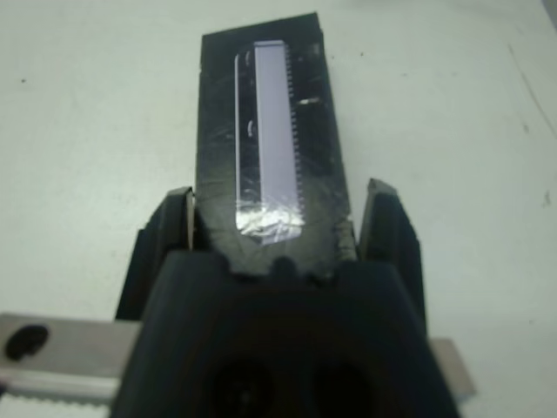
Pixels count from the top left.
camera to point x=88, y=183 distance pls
14.1 cm

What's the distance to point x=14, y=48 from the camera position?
16.7 cm

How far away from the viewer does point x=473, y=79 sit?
17.4 cm

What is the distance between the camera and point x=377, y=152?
15.4 cm

